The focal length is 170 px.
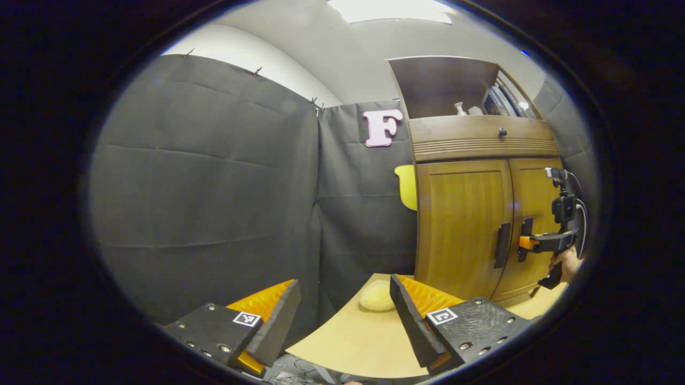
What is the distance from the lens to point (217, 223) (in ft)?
1.94

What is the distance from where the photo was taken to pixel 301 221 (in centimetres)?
104.0

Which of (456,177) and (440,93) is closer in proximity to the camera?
(456,177)

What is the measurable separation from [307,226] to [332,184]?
362mm

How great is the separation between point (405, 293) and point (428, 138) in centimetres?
43.6

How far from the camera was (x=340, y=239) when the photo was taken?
107.0cm

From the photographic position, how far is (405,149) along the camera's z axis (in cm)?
99.0

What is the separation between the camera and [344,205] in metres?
1.09

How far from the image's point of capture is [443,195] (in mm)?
371

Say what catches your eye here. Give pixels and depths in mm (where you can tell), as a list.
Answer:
- dark vertical handle (501, 245)
- light wooden table (348, 343)
- shoe cabinet (481, 214): 313 mm

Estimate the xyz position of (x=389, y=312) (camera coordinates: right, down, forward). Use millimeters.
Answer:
(159, 449, 431)

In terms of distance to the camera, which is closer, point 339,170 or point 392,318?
point 392,318

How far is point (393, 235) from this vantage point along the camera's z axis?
0.97 m

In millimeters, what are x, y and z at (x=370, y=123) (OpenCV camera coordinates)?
(202, -587, 1122)

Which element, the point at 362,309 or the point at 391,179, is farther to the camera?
the point at 391,179

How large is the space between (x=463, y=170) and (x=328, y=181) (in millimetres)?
889

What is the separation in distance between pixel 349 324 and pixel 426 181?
55.4cm

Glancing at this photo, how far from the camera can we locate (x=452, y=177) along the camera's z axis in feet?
1.19
